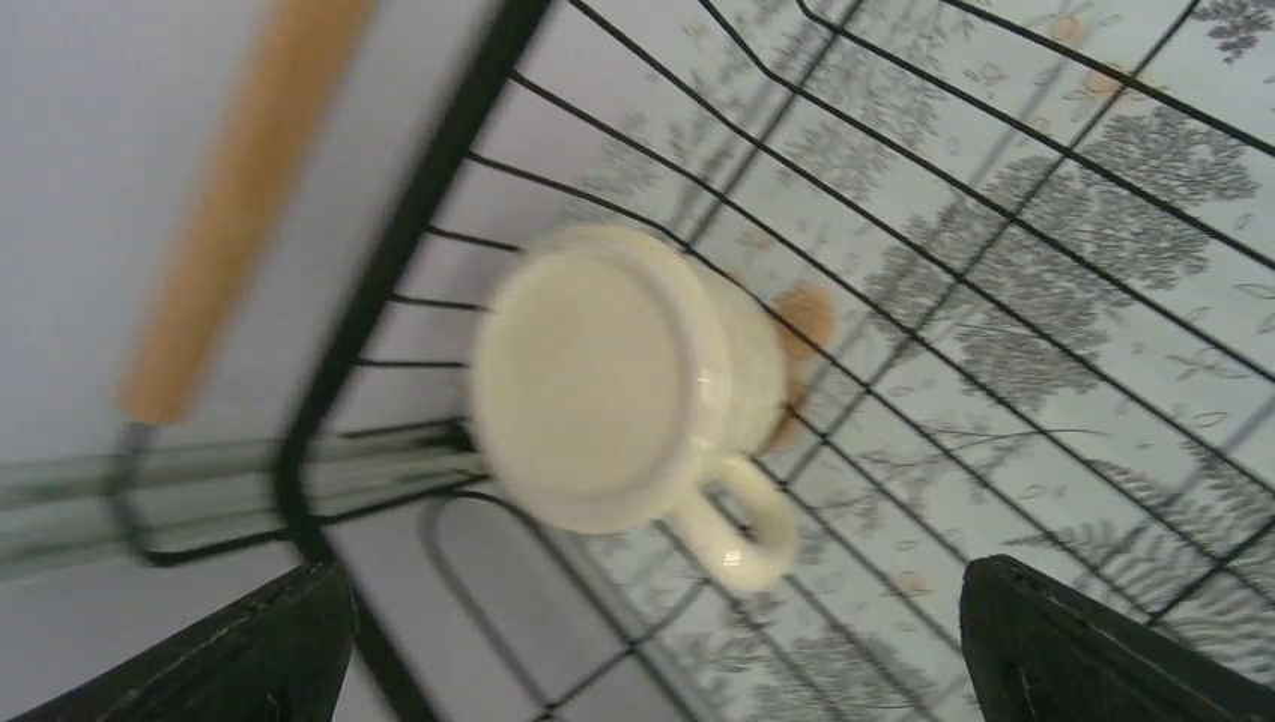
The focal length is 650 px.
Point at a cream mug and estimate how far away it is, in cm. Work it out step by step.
Position in the image: (626, 369)
Endpoints: (604, 531), (699, 263)
Size in the image = √((699 − 604)² + (531 − 263)²) = 284 px
Physical size ≈ 9.0 cm
Depth = focal length × physical size / size in the image = 650 × 9.0 / 284 = 20.6 cm
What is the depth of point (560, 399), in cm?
21.7
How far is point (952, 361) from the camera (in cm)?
25.7
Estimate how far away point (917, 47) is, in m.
0.26
